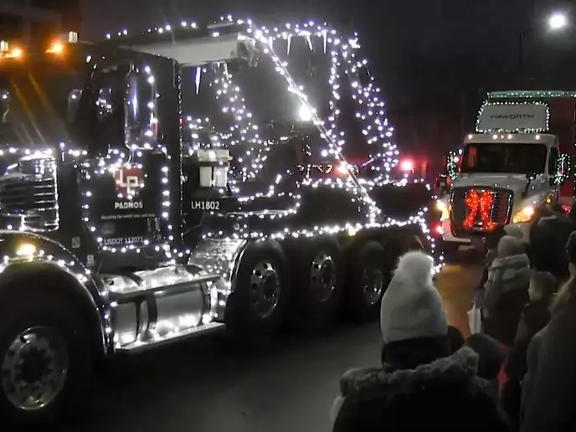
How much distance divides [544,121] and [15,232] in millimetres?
15306

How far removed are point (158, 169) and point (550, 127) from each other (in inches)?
532

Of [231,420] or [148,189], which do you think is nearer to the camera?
[231,420]

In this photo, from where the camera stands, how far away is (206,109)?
34.1 feet

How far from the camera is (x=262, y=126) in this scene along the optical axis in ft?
33.8

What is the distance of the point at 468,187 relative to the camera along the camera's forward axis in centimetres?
1813

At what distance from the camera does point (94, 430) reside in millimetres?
6332

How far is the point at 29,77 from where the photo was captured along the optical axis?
738 cm

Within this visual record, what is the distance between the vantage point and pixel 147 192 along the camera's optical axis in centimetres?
795

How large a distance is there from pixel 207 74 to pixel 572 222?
17.4ft

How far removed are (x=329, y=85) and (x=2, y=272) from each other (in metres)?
5.25

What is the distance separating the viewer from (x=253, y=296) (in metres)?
9.03

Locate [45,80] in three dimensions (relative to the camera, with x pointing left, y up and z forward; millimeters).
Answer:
(2147, 1198, 7369)

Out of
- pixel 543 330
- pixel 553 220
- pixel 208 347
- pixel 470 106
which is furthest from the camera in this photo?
pixel 470 106

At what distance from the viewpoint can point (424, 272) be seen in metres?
2.97

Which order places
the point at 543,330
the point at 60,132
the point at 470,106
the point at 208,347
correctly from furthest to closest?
1. the point at 470,106
2. the point at 208,347
3. the point at 60,132
4. the point at 543,330

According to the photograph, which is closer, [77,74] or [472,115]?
[77,74]

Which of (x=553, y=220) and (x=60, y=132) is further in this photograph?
(x=60, y=132)

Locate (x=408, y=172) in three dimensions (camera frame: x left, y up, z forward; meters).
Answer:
(-1.66, 0.60, 11.72)

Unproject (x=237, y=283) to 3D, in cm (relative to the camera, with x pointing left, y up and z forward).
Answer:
(53, -70, 874)

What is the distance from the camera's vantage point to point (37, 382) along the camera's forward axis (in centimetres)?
626

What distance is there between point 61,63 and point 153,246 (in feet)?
6.27

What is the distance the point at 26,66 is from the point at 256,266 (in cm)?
318
